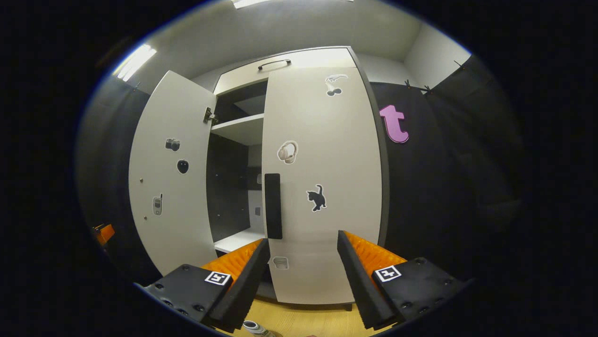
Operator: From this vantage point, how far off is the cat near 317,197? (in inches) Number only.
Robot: 11.2
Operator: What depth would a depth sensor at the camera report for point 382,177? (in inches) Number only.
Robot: 10.4
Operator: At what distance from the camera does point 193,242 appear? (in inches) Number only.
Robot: 12.4
